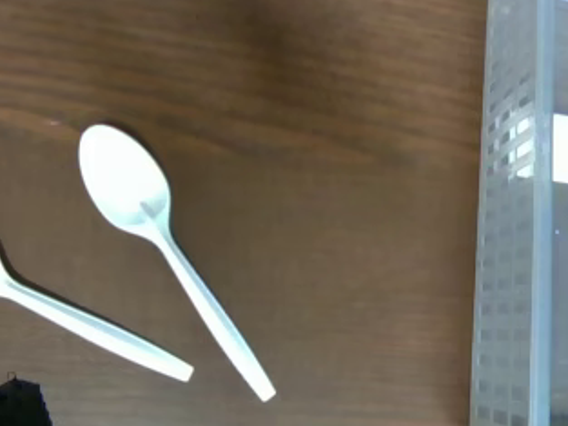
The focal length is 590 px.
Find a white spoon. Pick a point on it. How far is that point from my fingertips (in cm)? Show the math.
Where the fingertips would meet: pixel (311, 414), depth ~ 9.5 cm
White spoon: pixel (124, 178), depth ~ 31.4 cm
Ahead = object depth - fingertip depth = 31.4 - 9.5 = 21.9 cm
Right of the fingertips ~ -10.2 cm
Down from the fingertips ~ -4.8 cm
Distance = sqrt(ahead**2 + right**2 + down**2) = sqrt(21.9**2 + (-10.2)**2 + (-4.8)**2) = 24.6 cm
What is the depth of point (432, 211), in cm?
35.2
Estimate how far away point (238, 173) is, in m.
0.33
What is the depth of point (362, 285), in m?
0.33
